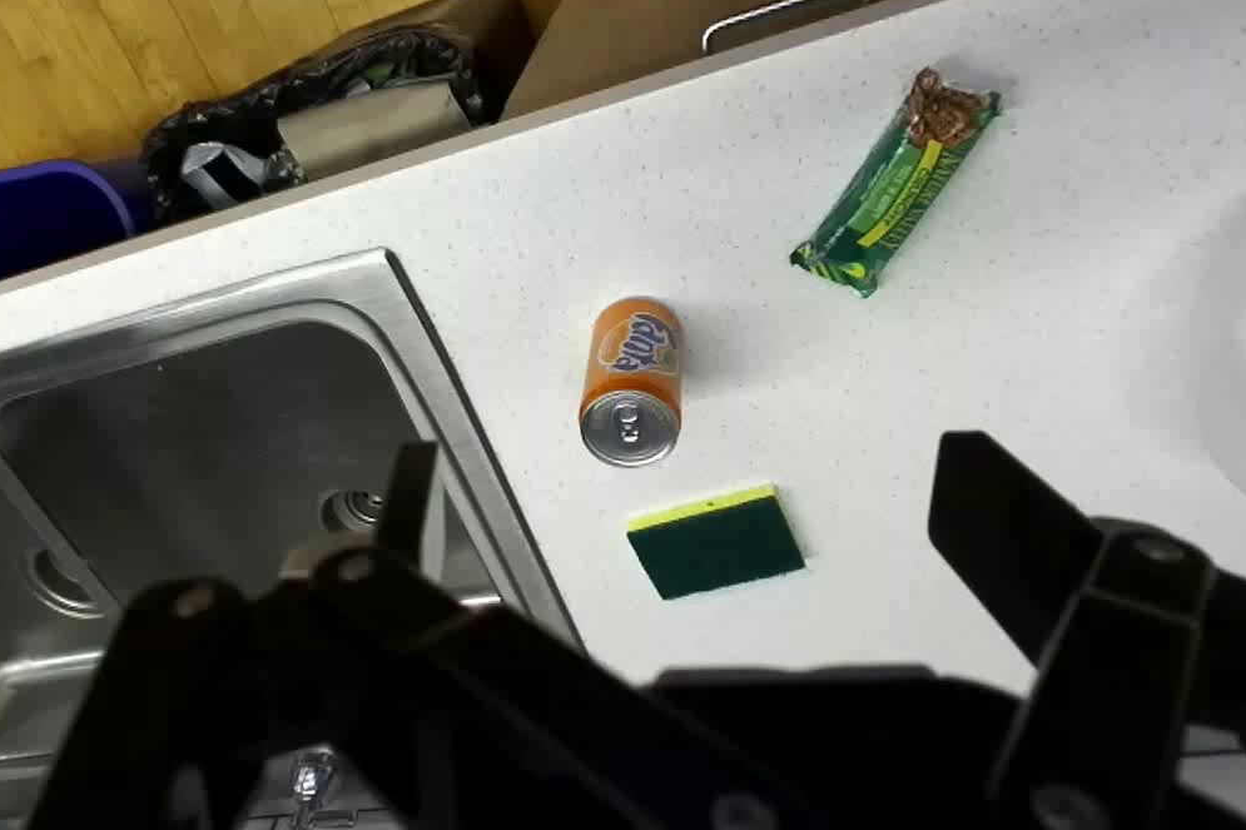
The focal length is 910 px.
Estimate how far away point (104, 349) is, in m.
0.663
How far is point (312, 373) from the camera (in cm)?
73.7
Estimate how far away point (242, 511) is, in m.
0.909
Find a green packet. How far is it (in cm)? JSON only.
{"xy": [944, 114], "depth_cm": 46.3}
